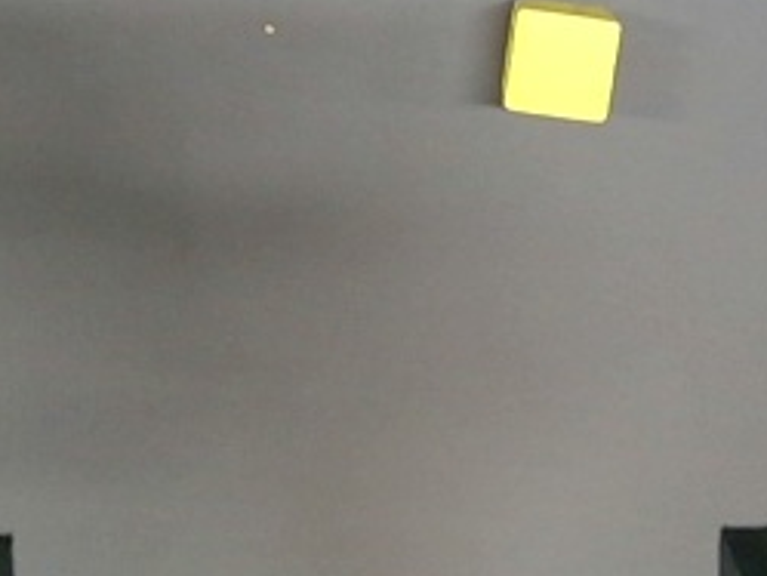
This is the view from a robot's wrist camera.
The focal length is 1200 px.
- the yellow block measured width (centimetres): 5.1
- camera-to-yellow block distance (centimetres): 56.8
